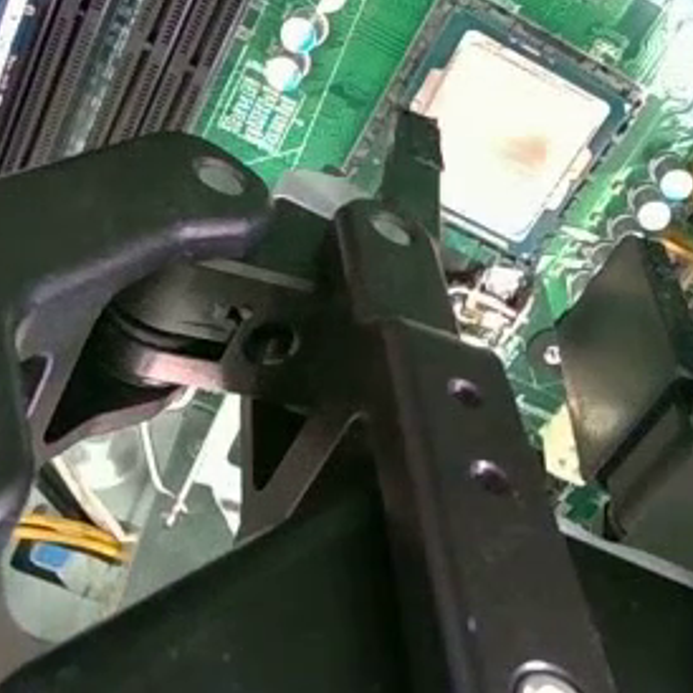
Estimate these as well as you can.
Operator: Ignore everything else; how wide is the cpu? No need to be exact.
Robot: About 0.03 m
